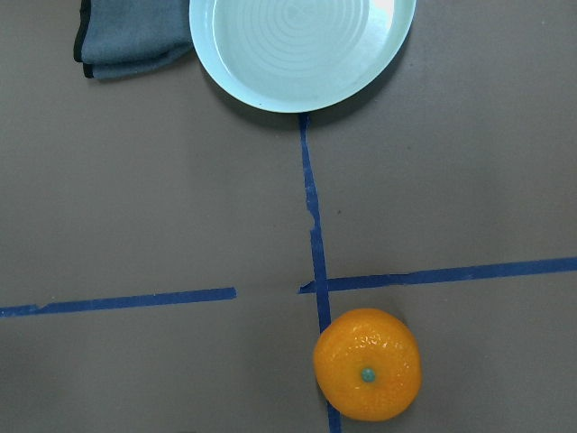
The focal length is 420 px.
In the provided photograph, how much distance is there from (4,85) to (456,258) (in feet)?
1.520

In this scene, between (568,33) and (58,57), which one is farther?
(58,57)

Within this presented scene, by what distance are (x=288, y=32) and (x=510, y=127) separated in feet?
0.644

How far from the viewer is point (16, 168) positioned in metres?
0.413

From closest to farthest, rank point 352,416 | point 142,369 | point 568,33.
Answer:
point 352,416
point 568,33
point 142,369

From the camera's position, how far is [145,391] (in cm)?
36.8

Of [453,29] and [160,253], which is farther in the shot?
[160,253]

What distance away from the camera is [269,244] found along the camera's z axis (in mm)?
353

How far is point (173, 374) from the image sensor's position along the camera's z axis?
363 millimetres

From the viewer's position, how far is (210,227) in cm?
36.5

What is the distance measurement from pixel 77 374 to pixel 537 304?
0.395 m

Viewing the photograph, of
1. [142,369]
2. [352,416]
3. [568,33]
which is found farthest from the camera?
[142,369]

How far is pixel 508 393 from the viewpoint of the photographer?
30.7 cm

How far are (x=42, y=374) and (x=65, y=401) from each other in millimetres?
34

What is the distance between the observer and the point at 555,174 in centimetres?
31.0

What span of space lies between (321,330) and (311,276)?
0.044 metres

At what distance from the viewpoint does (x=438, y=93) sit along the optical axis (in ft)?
1.088

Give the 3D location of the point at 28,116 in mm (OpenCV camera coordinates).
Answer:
(-260, -98, 414)

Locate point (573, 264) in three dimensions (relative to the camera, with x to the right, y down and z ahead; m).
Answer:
(0.209, 0.037, 0.303)

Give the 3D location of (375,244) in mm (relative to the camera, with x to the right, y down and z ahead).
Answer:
(70, 24, 335)

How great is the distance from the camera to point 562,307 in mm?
303

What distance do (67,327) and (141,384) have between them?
91 millimetres

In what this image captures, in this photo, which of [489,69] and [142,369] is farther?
[142,369]
